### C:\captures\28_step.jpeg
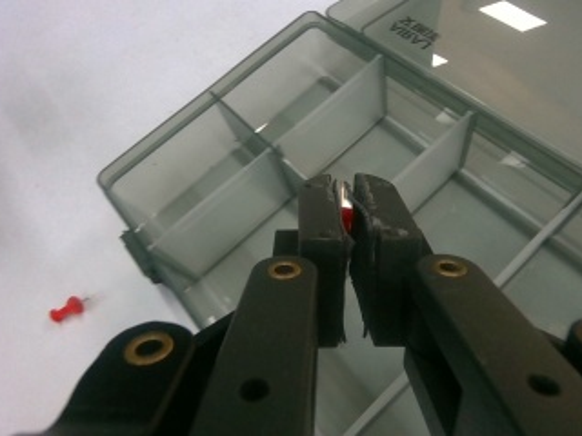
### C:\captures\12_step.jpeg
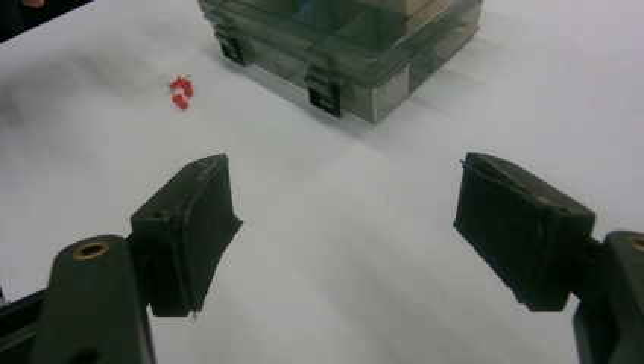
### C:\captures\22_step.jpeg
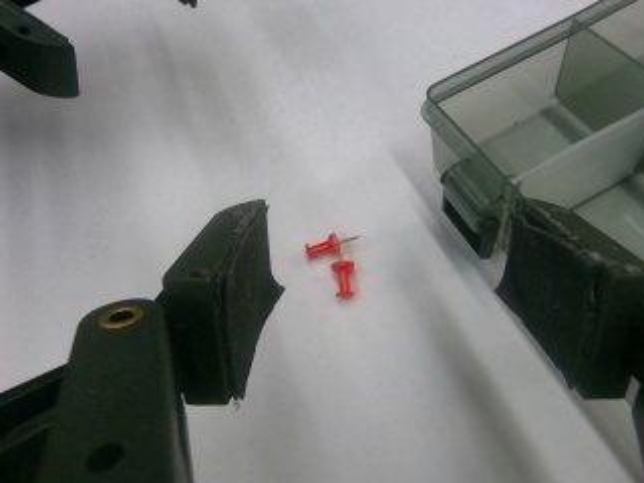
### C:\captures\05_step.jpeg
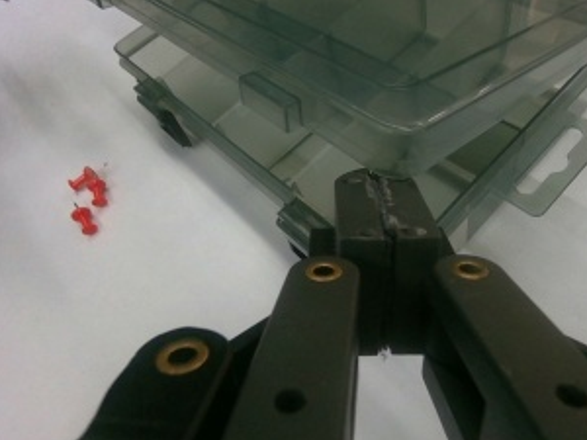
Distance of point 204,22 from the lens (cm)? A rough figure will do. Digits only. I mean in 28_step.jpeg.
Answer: 27
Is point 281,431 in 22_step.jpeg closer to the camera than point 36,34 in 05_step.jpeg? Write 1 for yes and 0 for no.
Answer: 1
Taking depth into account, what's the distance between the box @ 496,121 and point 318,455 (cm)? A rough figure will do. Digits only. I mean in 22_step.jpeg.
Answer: 15
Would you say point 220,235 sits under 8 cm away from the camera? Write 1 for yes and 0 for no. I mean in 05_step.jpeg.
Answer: 0
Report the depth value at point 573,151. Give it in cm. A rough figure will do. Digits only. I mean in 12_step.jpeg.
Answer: 18
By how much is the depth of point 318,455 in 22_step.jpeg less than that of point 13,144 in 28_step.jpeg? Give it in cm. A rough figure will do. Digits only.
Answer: 12
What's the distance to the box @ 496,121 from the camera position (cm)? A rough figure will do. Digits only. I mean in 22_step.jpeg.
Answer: 18
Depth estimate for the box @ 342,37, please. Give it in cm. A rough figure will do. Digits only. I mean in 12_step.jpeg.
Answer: 20
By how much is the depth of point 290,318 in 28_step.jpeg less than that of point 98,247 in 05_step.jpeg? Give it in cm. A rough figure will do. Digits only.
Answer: 16
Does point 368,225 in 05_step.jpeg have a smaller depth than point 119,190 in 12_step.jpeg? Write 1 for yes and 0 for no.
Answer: 1
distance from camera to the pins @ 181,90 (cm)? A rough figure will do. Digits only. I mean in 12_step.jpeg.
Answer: 29
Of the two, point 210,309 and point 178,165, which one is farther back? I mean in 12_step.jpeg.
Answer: point 178,165
